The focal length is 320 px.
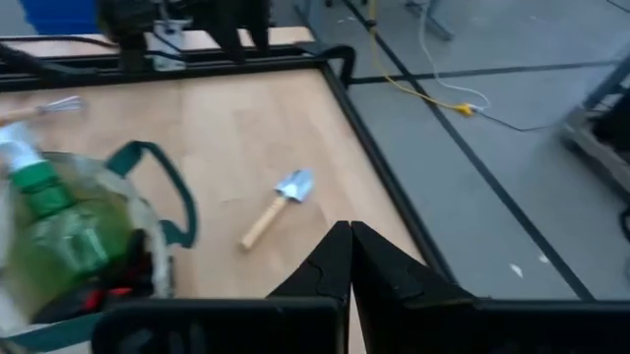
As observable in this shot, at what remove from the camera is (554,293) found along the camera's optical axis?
1.354m

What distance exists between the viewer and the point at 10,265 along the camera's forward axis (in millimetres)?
258

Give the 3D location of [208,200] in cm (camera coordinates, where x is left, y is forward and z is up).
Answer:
(15.8, 46.2, -3.1)

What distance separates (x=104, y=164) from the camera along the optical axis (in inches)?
11.89

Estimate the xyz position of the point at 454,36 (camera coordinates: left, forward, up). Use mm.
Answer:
(-1219, 2793, 1259)

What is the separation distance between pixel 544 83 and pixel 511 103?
52.9 centimetres

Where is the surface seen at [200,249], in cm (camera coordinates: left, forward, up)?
(15.2, 41.3, -9.2)

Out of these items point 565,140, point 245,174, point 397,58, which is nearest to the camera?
point 245,174

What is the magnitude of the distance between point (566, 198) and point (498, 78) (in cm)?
116.8

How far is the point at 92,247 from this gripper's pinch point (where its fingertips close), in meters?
0.271

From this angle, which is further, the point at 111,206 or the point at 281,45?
the point at 281,45

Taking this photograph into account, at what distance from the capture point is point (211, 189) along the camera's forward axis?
0.473 metres

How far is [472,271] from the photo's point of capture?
1.378 m

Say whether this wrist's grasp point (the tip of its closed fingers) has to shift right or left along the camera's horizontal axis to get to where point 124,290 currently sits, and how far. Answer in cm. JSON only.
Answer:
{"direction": "left", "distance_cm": 18.0}

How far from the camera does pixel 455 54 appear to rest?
8.611 ft

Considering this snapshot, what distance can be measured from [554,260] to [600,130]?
0.917m

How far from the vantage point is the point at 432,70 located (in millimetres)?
2427

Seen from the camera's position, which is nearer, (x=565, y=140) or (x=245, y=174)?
(x=245, y=174)

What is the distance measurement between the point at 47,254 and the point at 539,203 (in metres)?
2.004

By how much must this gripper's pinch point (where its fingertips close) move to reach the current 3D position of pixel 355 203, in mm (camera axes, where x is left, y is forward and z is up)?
(-50, 380, -19)

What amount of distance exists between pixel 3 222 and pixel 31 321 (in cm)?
9.2

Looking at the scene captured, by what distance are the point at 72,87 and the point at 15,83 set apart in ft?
0.263

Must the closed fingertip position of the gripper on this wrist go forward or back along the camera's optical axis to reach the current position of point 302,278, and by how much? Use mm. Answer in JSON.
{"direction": "back", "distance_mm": 44}

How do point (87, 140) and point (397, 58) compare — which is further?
point (397, 58)

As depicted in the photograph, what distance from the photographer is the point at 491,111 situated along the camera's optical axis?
7.122ft

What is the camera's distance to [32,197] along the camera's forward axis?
0.922 feet

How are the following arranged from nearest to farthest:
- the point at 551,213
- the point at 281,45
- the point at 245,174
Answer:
the point at 245,174 < the point at 281,45 < the point at 551,213
